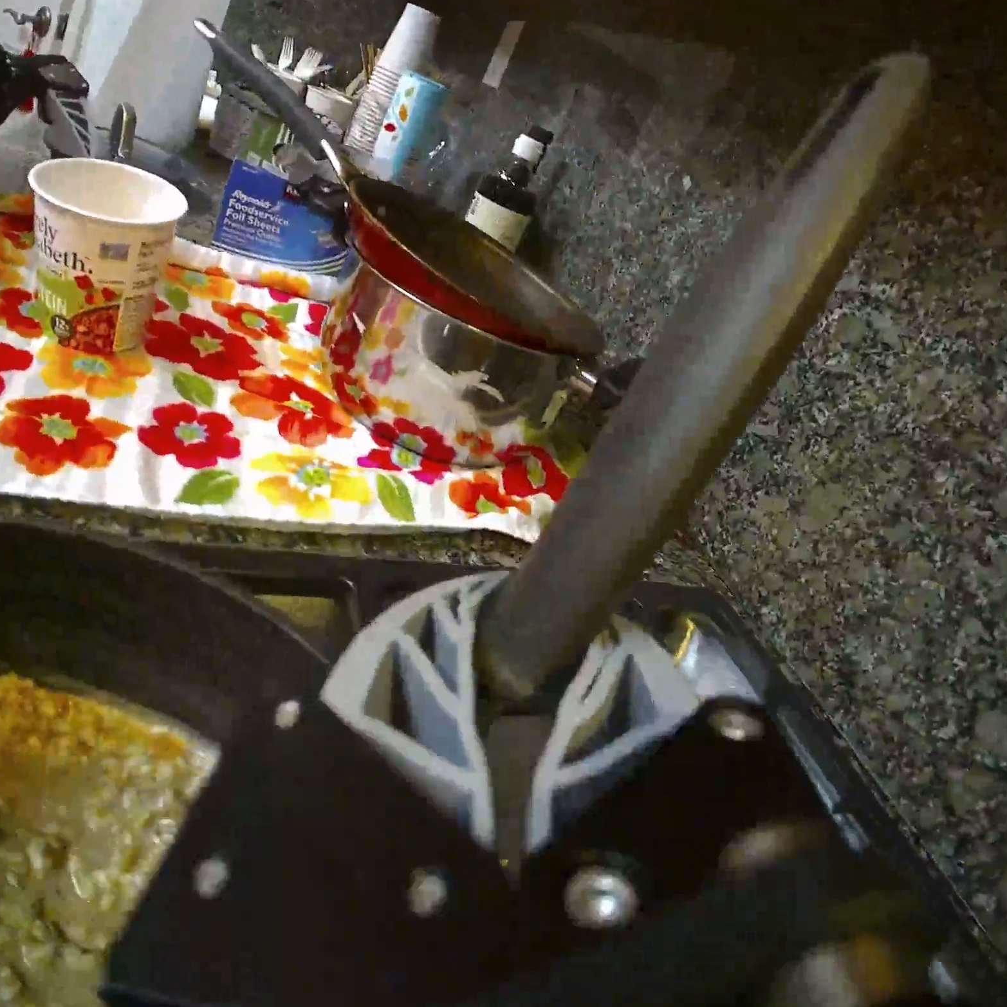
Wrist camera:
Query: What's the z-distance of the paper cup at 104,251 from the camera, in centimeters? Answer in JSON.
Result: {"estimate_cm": 32.1}
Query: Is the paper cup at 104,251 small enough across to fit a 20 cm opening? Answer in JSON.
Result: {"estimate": true}
